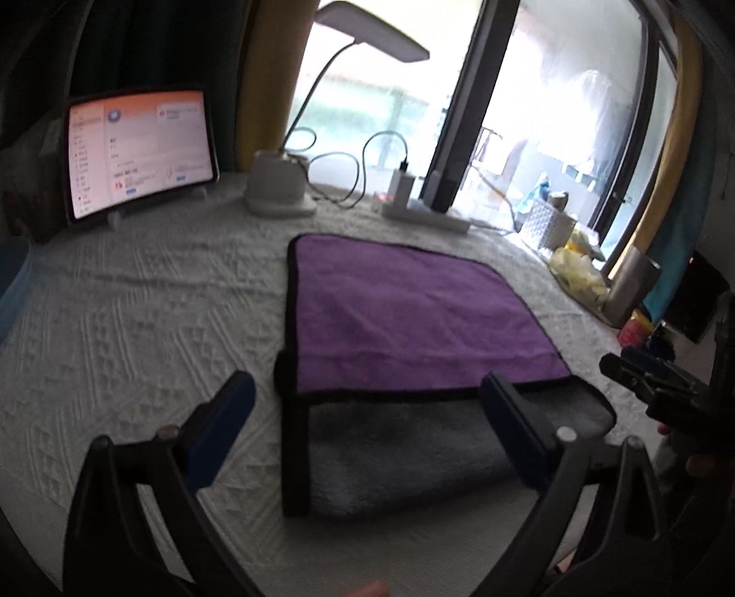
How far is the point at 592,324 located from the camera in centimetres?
36.3

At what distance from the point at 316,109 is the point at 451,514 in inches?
26.12

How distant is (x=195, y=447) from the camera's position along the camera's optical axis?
0.061 metres

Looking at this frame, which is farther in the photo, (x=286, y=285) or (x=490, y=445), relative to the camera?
(x=286, y=285)

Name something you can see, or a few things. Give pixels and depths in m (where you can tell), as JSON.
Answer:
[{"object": "desk lamp", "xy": [280, 188], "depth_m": 0.378}, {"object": "power strip", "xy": [427, 216], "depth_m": 0.480}, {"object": "tablet", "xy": [138, 147]}, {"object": "counter", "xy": [138, 312], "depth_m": 0.168}, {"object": "towel", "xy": [414, 312], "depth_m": 0.260}]

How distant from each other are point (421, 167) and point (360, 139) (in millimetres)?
177

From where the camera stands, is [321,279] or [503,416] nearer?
[503,416]

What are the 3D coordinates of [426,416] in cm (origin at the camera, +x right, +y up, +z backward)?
(3.9, -7.6, -16.7)

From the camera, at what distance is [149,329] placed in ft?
0.531

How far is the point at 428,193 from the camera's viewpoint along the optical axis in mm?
491

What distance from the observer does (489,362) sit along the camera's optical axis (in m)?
0.229

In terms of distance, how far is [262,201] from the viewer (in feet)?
1.184

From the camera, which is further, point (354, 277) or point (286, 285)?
point (354, 277)

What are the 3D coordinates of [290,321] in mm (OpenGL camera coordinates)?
(-57, -18, -210)

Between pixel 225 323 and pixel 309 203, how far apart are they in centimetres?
26.7

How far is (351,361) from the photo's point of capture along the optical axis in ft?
0.634

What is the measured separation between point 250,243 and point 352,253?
0.384 ft

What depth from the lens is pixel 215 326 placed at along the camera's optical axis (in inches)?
7.36
